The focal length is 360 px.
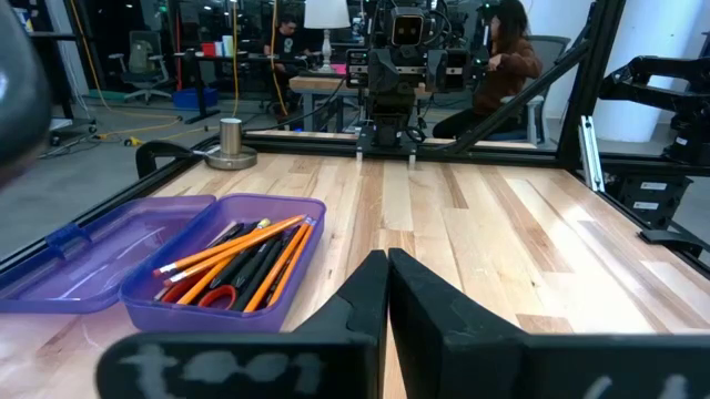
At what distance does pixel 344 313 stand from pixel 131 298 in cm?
30.0

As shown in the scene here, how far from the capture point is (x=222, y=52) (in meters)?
4.188

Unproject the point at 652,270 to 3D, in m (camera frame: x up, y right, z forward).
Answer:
(-0.077, 0.334, 0.402)

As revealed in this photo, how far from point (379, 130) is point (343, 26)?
1707 mm

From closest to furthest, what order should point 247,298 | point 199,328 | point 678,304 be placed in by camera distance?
point 199,328
point 247,298
point 678,304

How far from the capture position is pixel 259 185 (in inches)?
23.22

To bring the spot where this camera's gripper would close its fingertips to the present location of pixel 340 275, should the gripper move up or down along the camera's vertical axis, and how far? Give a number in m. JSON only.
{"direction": "down", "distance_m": 0.057}

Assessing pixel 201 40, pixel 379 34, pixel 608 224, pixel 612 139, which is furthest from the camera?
pixel 201 40

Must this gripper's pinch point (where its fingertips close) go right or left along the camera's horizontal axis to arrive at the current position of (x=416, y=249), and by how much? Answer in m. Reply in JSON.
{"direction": "right", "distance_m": 0.060}

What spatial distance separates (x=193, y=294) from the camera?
1.025ft

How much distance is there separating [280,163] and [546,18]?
12.743 ft

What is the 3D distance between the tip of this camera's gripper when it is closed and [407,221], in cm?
39.1

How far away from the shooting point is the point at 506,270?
0.396m

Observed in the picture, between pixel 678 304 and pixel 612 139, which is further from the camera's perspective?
pixel 612 139

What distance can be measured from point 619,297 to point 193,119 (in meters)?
4.562

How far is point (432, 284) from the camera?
0.081 metres

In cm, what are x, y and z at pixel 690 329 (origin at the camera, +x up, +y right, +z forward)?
(-11.4, 30.0, 32.1)

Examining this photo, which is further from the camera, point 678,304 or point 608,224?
point 608,224

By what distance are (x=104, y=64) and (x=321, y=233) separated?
5.559 m

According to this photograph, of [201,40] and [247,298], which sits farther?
[201,40]

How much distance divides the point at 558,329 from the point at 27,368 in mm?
424

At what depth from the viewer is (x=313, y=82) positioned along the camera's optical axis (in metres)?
1.915

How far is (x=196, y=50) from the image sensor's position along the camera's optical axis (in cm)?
434.9

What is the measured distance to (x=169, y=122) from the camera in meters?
4.125

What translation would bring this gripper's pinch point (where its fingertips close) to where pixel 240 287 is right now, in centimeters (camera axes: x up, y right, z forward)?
(-5.8, -11.7, 21.8)

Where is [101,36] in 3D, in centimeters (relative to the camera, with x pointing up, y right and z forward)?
(209.8, -320.8, 445.2)

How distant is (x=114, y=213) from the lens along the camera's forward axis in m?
0.460
